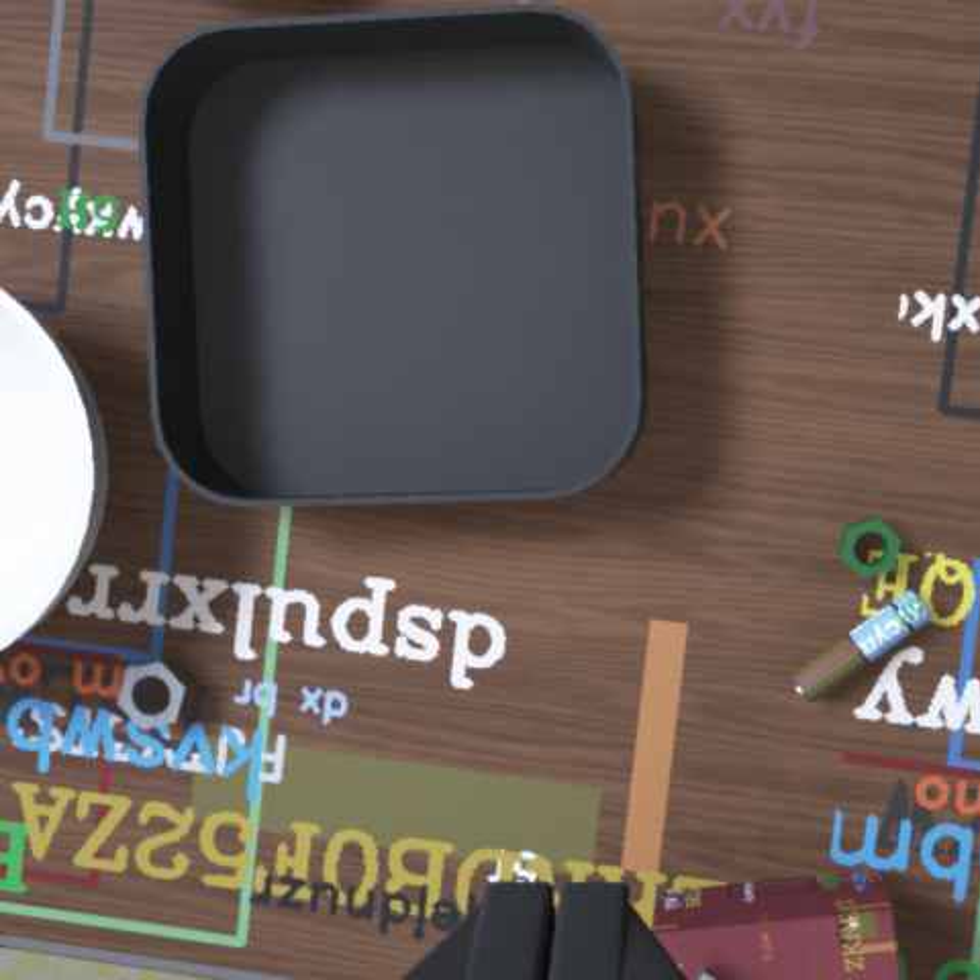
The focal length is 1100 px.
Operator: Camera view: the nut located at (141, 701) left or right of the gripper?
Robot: Left
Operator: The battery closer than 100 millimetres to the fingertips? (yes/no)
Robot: No
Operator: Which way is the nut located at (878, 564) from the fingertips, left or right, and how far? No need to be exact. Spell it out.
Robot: Right by seventy-eight millimetres
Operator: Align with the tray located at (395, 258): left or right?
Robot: Left
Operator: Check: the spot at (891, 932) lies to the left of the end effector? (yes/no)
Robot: No
